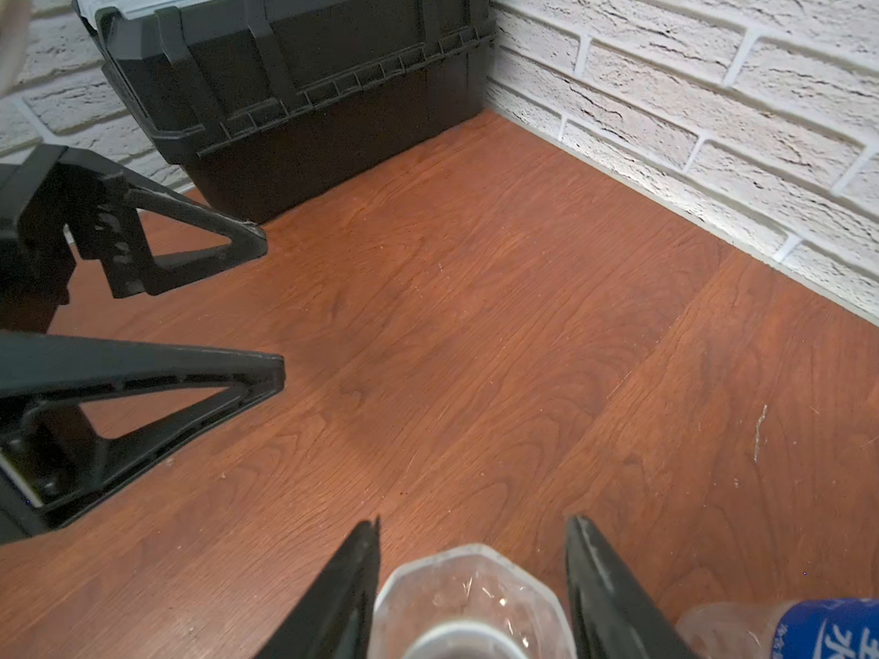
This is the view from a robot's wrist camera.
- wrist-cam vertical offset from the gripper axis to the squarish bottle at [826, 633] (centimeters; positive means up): -8.0
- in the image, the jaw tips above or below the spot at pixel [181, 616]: above
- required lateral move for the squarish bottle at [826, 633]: right
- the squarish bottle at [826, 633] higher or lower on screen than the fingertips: lower
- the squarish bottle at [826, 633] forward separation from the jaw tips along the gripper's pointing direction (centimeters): 2.2
